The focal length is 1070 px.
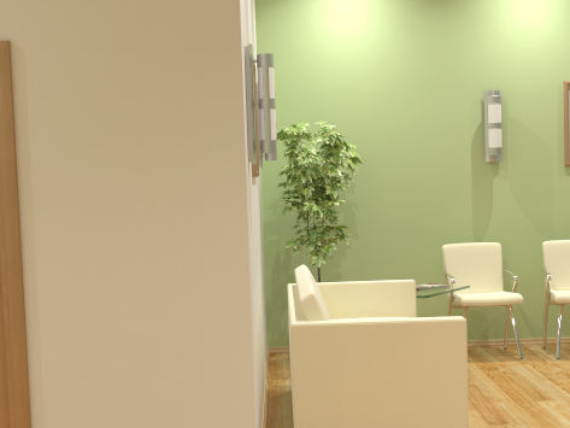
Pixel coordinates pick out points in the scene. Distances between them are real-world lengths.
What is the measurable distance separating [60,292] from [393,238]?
14.9 feet

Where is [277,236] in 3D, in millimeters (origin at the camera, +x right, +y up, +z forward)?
(-61, -193, 8951)

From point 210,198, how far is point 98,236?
1.77ft

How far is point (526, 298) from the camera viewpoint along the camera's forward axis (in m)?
8.98

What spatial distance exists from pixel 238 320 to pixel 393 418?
103 centimetres

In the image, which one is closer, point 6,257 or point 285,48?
point 6,257

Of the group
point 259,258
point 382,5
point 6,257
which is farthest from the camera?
point 382,5

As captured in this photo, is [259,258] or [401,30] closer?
[259,258]

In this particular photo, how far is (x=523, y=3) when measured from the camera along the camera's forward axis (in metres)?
8.90

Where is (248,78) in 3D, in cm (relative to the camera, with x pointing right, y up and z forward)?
(-18, 66, 525)

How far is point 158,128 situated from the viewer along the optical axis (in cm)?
482

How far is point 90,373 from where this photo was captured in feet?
15.9

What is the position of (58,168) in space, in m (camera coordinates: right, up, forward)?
(-1.02, 0.21, 4.83)

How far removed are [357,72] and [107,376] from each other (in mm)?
4688

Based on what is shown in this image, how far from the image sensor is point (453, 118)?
351 inches

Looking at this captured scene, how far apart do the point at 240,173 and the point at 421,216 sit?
14.2 feet

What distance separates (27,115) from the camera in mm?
4819

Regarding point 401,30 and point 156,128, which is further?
point 401,30

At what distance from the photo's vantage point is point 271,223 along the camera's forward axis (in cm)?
894

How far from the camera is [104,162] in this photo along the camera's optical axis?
4.83 meters

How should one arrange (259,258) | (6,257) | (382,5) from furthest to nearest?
(382,5)
(259,258)
(6,257)

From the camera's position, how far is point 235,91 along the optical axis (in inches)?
190

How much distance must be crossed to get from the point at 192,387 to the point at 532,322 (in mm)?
4823
